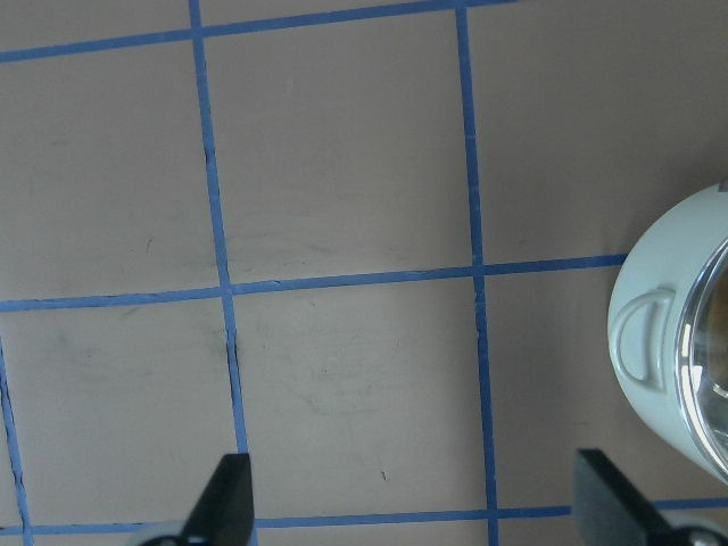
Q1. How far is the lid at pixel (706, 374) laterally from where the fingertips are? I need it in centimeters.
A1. right 27.0

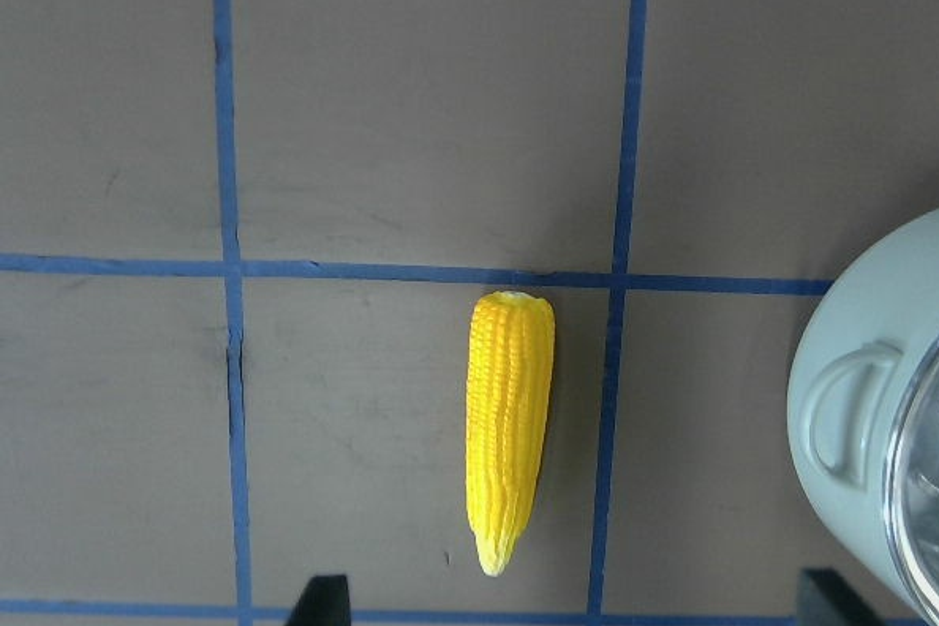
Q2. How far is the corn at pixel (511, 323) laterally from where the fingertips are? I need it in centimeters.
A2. left 1.2

